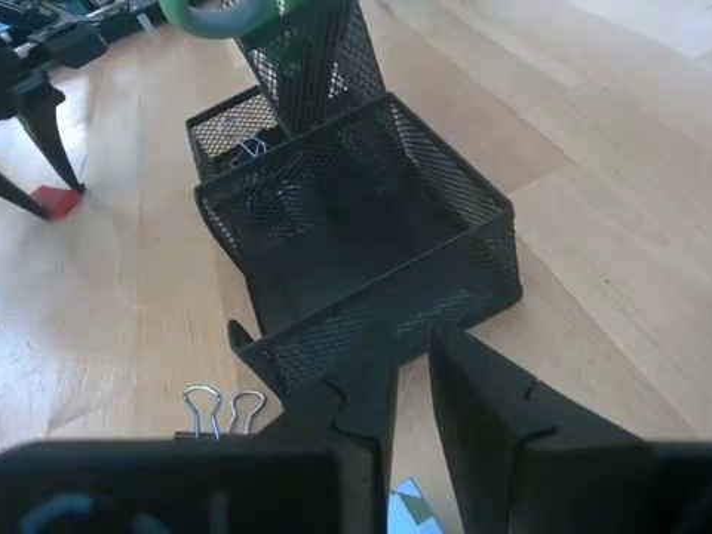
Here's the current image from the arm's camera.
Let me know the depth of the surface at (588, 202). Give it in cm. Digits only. 21.6
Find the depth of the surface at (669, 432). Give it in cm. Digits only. 14.6
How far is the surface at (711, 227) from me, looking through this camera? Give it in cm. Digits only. 18.8
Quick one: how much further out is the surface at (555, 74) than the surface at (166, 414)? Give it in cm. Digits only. 7.5
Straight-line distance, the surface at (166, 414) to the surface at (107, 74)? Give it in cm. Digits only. 47.5
